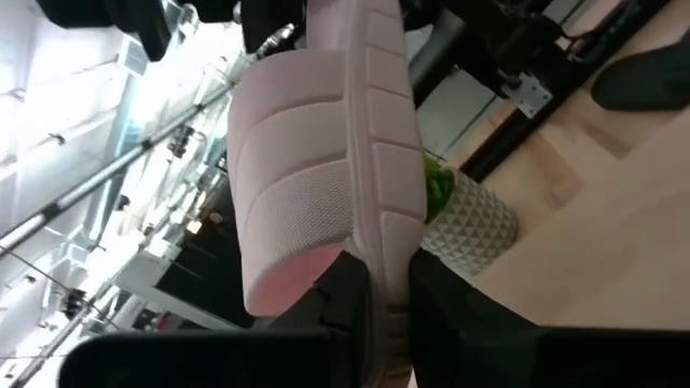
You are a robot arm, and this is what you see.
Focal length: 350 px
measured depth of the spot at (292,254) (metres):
0.099
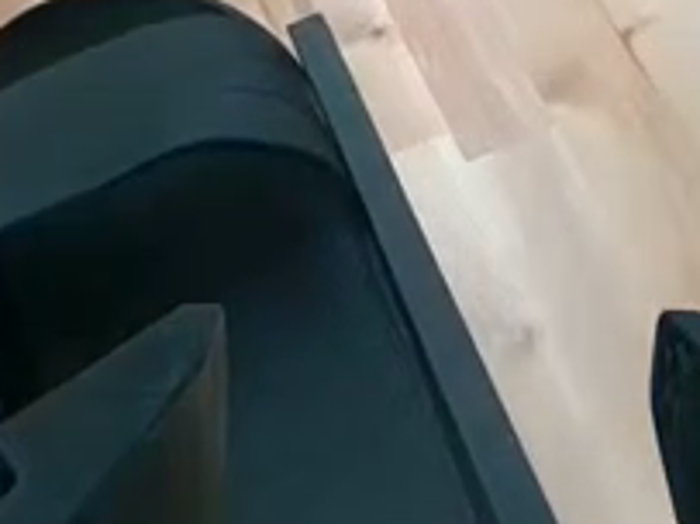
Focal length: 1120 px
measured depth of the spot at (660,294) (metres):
0.428
